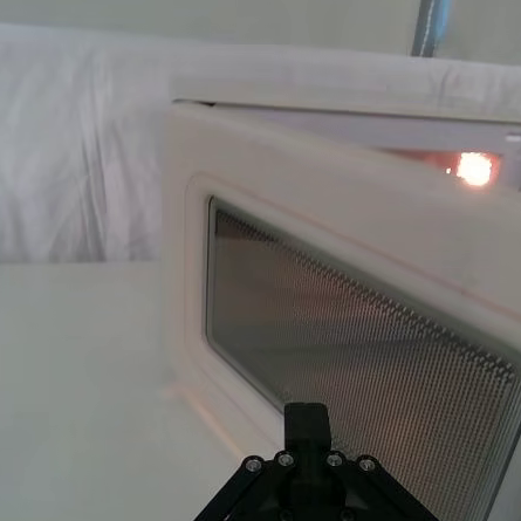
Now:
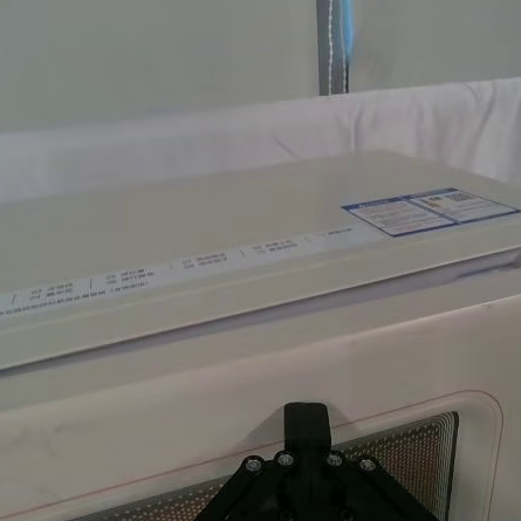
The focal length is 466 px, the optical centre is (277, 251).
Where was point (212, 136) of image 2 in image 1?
[341, 67]
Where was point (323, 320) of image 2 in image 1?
[442, 118]
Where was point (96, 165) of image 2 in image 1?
[262, 71]
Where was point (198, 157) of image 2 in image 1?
[329, 80]
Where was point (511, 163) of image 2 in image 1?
out of view
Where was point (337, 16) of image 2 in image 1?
[437, 4]
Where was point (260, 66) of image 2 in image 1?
[369, 33]
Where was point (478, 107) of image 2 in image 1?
out of view
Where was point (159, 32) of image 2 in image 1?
out of view
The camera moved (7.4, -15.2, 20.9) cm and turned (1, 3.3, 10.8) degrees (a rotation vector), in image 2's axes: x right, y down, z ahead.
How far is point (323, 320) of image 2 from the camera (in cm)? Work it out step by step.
Same point in image 1: (442, 118)
Lens distortion: small
Without the rotation = (442, 118) rotated by (-1, -3.3, -10.8) degrees = (385, 103)
Disparity in y = 103 - 320 = -217 px
Pixels from centre = 103 - 251 = -148 px
Depth = (focal length · move down - pixels from centre · move ahead) / disparity = (466 · (-15.2) - (-148) · 20.9) / (-217) = (-7083.2 - (-3093.2)) / (-217) = -3990 / (-217) = 18.4 cm
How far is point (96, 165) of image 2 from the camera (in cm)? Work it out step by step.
Same point in image 1: (262, 71)
Lens distortion: small
Without the rotation = (262, 71) rotated by (-1, -3.3, -10.8) degrees = (203, 88)
Disparity in x = 203 - 96 = 107 px
Pixels from centre = 203 - 277 = -74 px
Depth = (focal length · move right - pixels from centre · move ahead) / disparity = (466 · 7.4 - (-74) · 20.9) / 107 = (3448.4 - (-1546.6)) / 107 = 4995 / 107 = 46.7 cm
